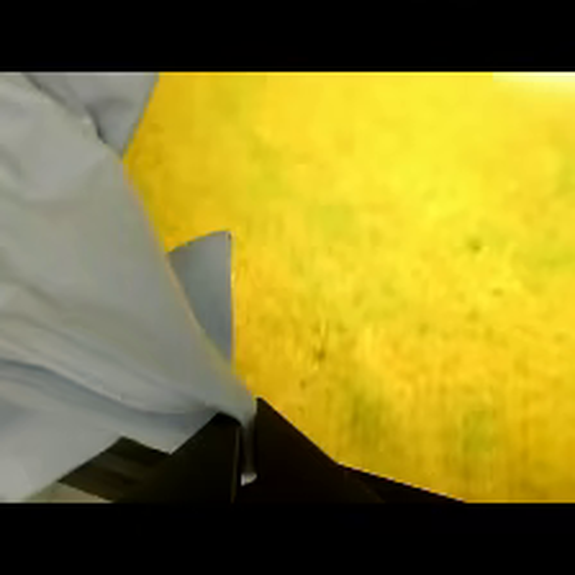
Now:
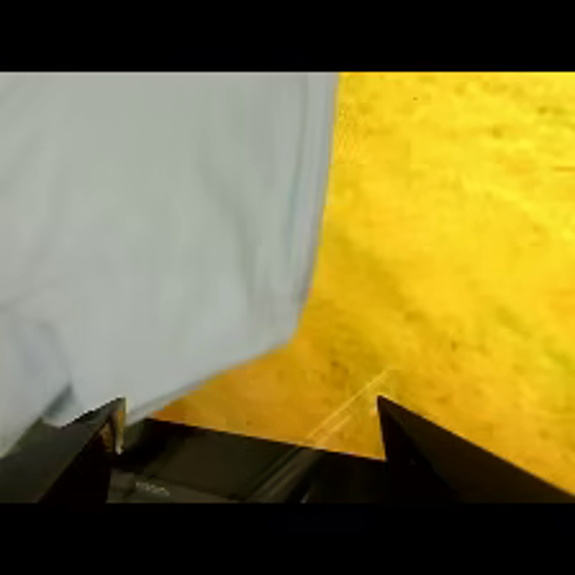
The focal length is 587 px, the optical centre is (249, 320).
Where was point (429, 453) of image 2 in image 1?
on the gripper
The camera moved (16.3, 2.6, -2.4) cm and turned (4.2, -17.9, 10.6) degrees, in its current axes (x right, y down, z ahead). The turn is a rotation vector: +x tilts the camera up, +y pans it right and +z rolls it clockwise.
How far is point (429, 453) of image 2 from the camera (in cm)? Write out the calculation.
In image 1: it moves with the camera, so can't triangulate
Depth ≈ 15.0 cm
